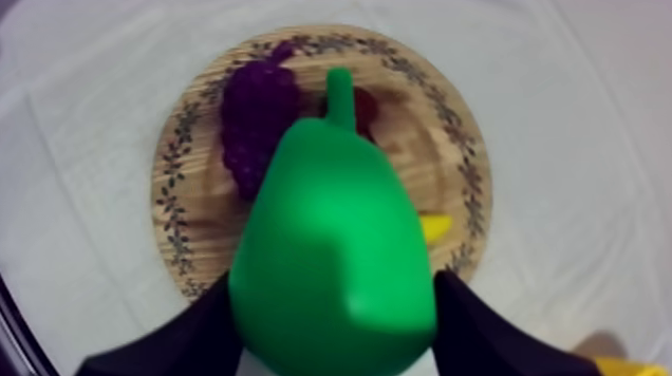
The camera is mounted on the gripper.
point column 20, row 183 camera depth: 32 centimeters.
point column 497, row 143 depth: 38 centimeters.
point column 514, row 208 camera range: 38 centimeters.
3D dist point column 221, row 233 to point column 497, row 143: 27 centimeters.
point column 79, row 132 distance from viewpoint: 33 centimeters.
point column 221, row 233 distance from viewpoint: 34 centimeters.
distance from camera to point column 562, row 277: 39 centimeters.
